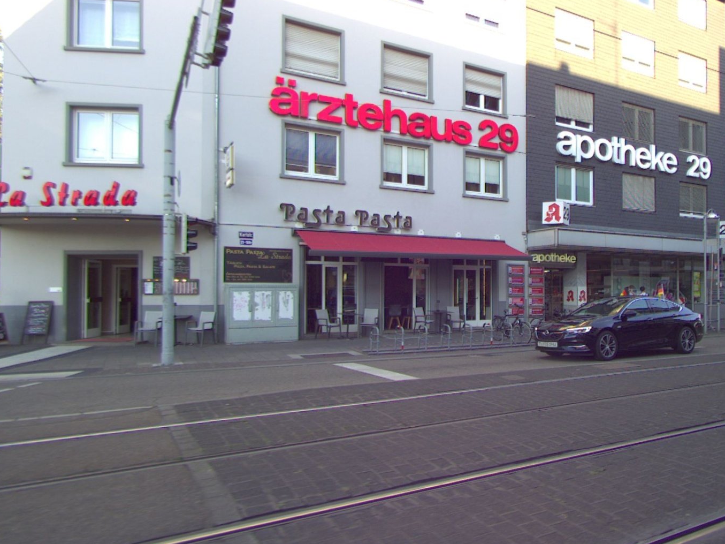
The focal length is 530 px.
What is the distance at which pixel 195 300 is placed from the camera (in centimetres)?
1535

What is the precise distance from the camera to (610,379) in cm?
784

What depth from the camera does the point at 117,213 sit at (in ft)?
44.9

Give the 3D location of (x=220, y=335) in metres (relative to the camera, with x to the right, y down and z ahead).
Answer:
(-3.98, 1.74, 15.58)

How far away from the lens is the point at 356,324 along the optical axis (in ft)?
56.8

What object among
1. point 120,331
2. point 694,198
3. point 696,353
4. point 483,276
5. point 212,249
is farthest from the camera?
point 694,198

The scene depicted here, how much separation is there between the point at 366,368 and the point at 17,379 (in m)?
6.02

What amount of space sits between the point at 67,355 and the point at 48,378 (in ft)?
9.55

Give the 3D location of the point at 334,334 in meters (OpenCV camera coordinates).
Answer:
(-0.82, 1.84, 16.41)

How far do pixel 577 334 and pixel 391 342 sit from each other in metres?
5.19

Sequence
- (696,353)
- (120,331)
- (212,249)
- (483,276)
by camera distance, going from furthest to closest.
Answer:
1. (483,276)
2. (120,331)
3. (212,249)
4. (696,353)

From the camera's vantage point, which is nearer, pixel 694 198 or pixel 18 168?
pixel 18 168

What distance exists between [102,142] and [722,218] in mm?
25634

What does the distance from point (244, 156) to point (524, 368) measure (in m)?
10.6

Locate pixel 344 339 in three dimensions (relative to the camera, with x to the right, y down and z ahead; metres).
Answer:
(-0.49, 1.87, 15.44)

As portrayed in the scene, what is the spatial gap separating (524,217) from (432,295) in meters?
5.07

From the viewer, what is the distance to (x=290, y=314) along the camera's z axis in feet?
51.9

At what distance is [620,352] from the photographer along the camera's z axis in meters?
11.8

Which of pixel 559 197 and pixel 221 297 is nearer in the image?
pixel 221 297

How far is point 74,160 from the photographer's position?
1549 cm

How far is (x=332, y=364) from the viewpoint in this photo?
10993mm

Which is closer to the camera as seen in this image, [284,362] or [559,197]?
[284,362]

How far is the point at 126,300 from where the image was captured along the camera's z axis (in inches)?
720
